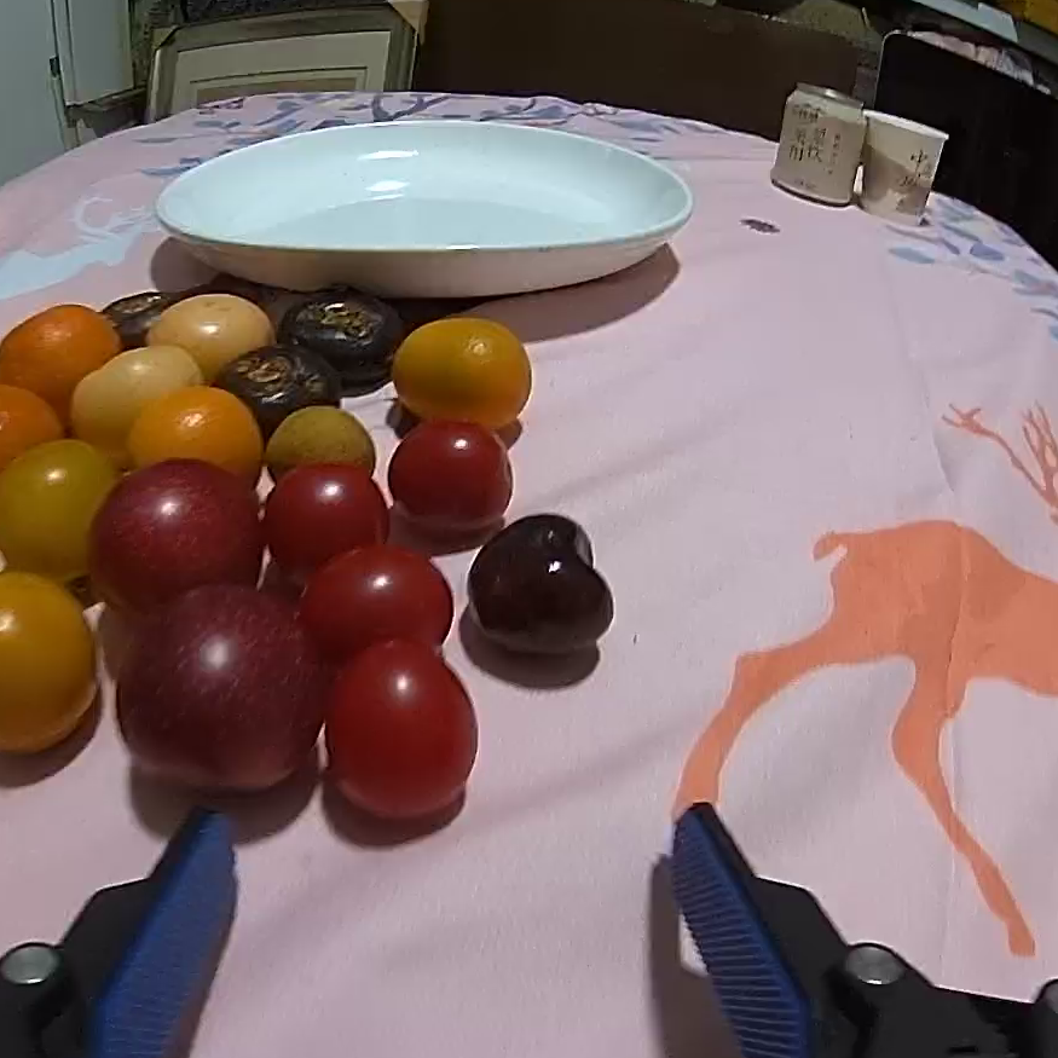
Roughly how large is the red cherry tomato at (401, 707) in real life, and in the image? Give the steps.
Physical size ≈ 3.1 cm
Edges: (401, 641), (401, 817)
Apparent size = 817 - 641 = 176 px
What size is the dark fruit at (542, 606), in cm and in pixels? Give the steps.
Physical size ≈ 3.0 cm
Edges: (508, 525), (562, 652)
Apparent size = √((562 - 508)² + (652 - 525)²) = 138 px
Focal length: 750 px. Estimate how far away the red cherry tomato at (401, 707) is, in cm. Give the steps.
Depth = focal length · physical size / apparent size = 750 · 3.1 / 176 = 13.2 cm
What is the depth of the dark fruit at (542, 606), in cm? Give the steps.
Depth = focal length · physical size / apparent size = 750 · 3.0 / 138 = 16.3 cm
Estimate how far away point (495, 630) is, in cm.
15.5
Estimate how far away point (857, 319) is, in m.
0.295
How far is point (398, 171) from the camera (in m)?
0.386
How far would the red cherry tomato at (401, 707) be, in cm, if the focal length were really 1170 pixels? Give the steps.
Depth = focal length · physical size / apparent size = 1170 · 3.1 / 176 = 20.6 cm
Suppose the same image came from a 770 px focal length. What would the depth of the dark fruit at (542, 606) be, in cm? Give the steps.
Depth = focal length · physical size / apparent size = 770 · 3.0 / 138 = 16.7 cm
